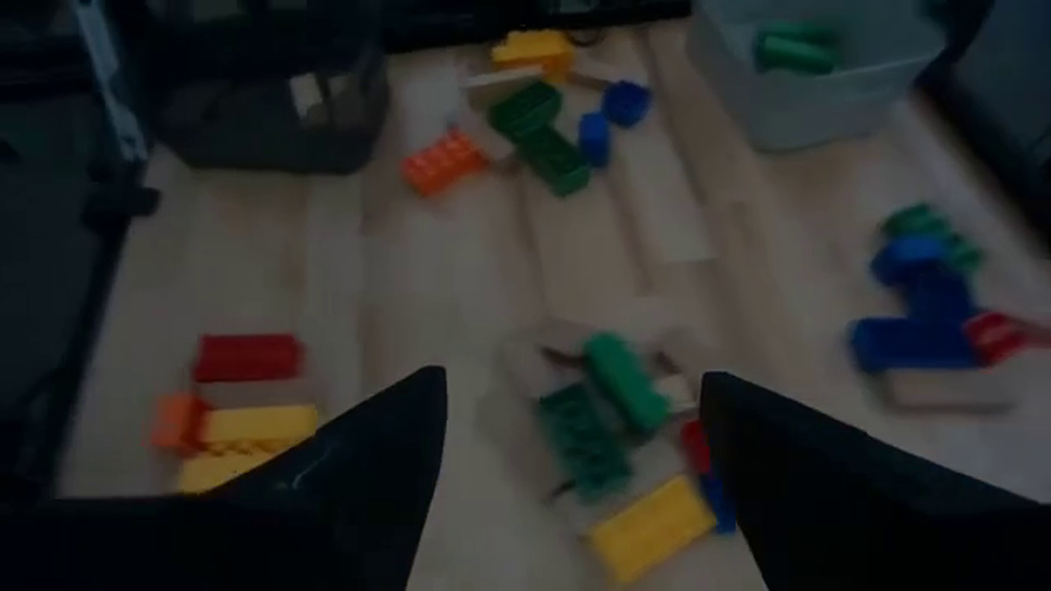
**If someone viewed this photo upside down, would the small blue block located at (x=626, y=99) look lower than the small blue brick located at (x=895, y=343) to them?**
Yes

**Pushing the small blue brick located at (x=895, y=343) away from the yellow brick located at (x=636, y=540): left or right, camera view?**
Right

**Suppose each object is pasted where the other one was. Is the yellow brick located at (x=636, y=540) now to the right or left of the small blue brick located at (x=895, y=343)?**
Right

